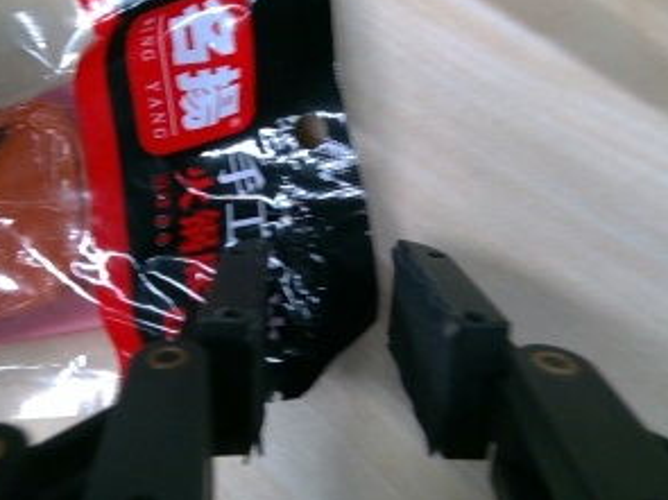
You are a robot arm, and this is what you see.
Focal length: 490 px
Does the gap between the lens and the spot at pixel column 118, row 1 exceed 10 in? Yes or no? No
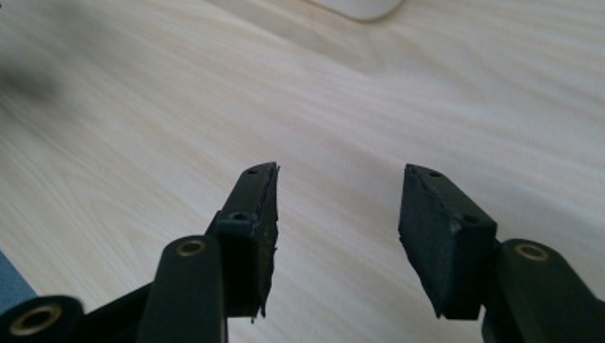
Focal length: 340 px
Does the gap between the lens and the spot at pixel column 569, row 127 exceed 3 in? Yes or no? Yes
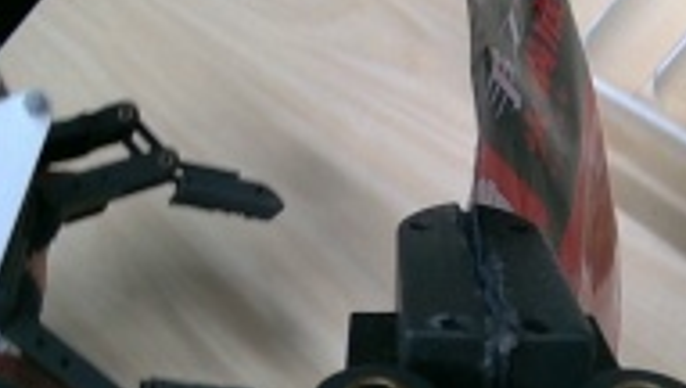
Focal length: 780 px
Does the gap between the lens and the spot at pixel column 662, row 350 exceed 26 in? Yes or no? No
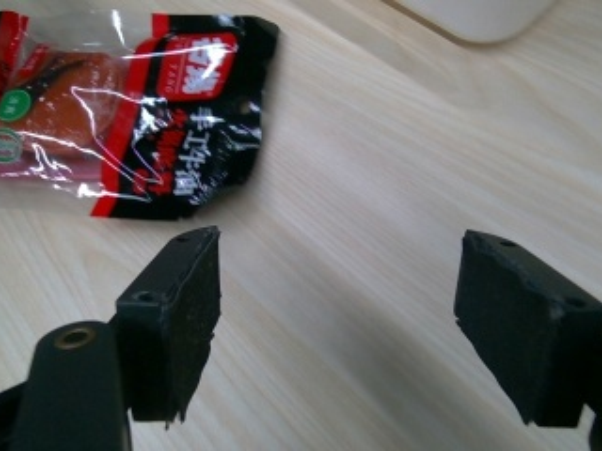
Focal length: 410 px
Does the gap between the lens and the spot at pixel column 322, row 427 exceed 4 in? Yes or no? Yes
